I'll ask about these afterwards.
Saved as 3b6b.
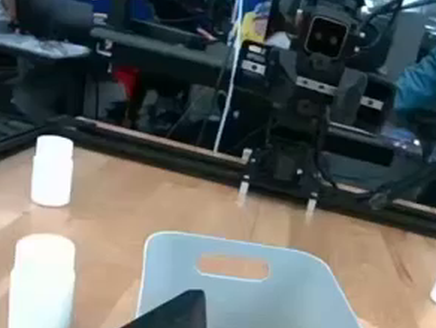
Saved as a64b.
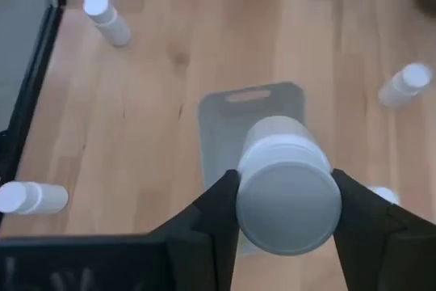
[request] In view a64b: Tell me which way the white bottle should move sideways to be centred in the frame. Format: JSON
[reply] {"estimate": "left"}
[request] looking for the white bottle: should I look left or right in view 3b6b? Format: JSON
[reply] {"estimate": "left"}
